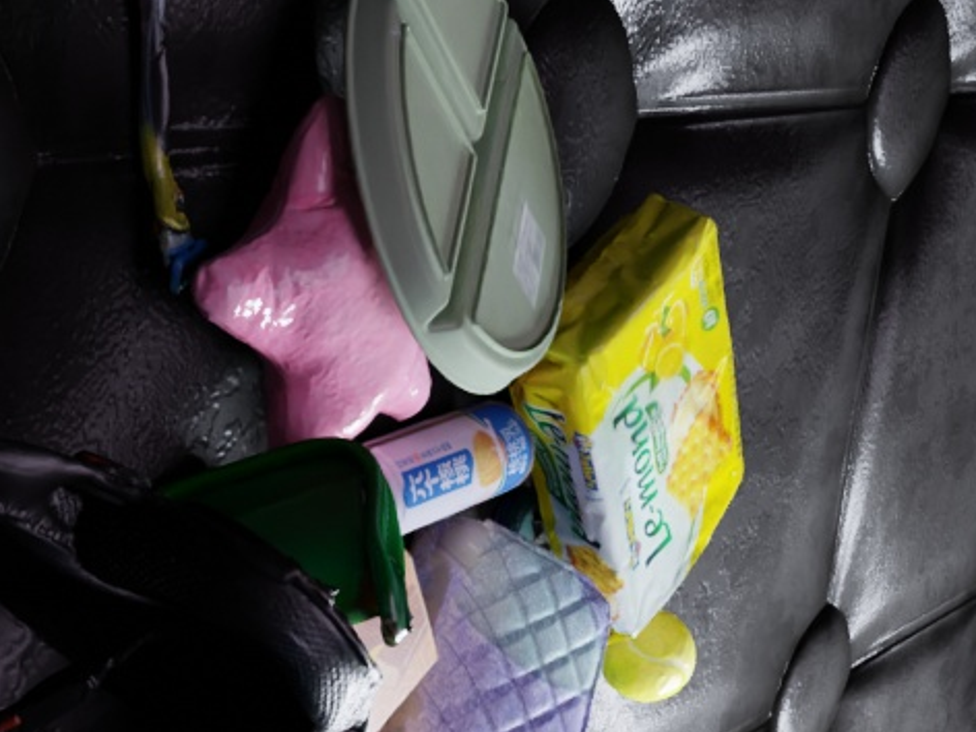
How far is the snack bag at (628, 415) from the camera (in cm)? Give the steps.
Edge pixels: (611, 231), (659, 614)
Physical size ≈ 23.1 cm
Size in the image = sqrt((659 - 611)^2 + (614 - 231)^2) = 386 px
Focal length ≈ 1900 px
Distance = focal length * physical size / size in the image = 1900 * 23.1 / 386 = 113.7 cm
